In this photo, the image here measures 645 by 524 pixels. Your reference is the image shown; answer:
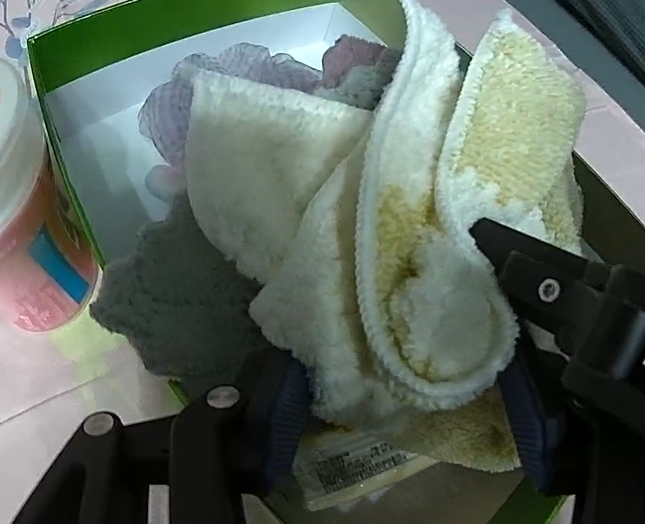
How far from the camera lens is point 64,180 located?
0.12m

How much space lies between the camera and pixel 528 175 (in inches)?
4.11

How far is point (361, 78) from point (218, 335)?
8.2 cm

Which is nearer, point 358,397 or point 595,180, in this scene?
point 358,397

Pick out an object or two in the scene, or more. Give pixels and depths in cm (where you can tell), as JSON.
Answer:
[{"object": "mauve cloth", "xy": [242, 66]}, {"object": "grey cloth", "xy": [176, 301], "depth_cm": 12.1}, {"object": "green box", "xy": [184, 0], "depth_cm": 18.4}]

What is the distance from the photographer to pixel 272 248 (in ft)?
0.35

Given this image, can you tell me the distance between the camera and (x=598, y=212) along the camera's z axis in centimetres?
18.4

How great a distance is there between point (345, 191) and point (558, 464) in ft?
0.23

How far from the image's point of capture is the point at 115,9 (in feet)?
0.54

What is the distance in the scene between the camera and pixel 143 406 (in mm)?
165

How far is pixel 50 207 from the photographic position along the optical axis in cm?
12.6

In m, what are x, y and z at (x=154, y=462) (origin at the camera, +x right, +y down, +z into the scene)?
(-0.034, 0.039, 0.075)

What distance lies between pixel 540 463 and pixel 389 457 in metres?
0.06

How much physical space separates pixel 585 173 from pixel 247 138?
0.16 metres

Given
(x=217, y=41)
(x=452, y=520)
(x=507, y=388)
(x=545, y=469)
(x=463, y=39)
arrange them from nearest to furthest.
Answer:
1. (x=545, y=469)
2. (x=507, y=388)
3. (x=452, y=520)
4. (x=217, y=41)
5. (x=463, y=39)

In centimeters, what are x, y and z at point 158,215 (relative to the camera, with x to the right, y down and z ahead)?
(-7.8, -1.9, 19.7)

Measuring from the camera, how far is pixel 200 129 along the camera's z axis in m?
0.10

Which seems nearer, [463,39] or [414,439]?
[414,439]
